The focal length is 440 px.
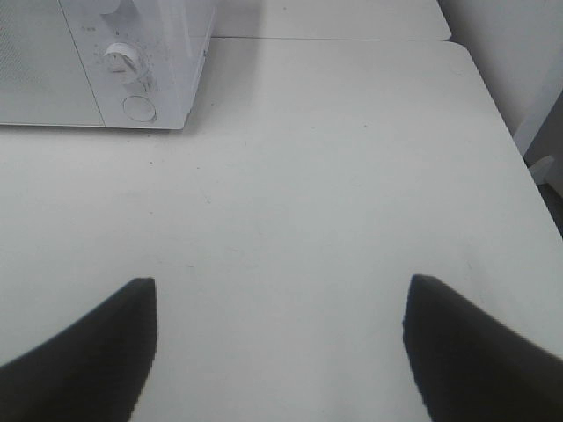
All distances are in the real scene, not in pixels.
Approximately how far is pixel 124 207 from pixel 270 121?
0.679 feet

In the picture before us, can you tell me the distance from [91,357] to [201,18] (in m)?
0.582

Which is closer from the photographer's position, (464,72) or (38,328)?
(38,328)

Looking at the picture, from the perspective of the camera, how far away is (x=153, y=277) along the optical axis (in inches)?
15.79

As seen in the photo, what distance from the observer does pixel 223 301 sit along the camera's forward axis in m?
0.385

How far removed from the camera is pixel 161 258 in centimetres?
41.5

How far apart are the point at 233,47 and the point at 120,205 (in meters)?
0.333

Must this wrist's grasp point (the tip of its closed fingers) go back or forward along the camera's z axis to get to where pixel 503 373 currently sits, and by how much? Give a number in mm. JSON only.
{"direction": "back", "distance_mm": 45}

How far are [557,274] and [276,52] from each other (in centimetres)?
46.7

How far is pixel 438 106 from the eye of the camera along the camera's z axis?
581mm

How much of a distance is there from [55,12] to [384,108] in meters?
0.387

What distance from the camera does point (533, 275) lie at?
1.336 feet

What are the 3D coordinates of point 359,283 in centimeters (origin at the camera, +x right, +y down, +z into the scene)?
(7.0, 8.1, 39.6)

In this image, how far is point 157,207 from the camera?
45.8 centimetres

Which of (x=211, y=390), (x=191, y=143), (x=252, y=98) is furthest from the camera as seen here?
(x=252, y=98)

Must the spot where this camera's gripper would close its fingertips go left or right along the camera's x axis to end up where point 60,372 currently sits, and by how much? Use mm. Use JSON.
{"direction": "left", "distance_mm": 36}

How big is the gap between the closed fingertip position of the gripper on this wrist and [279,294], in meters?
0.274

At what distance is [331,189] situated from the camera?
476 millimetres

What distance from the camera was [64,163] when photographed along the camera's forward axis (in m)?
0.502

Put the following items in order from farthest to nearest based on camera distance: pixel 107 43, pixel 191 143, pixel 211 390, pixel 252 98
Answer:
pixel 252 98
pixel 191 143
pixel 107 43
pixel 211 390

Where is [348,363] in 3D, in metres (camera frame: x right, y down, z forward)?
(0.053, 0.133, 0.348)

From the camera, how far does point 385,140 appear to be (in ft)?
1.753

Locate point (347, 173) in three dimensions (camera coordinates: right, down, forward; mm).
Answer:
(75, -23, 493)

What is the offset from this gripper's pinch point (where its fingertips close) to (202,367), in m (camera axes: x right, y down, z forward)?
(-0.062, 0.105, 0.226)

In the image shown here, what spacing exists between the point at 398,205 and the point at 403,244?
2.03 inches

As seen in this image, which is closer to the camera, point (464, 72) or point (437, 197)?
point (437, 197)
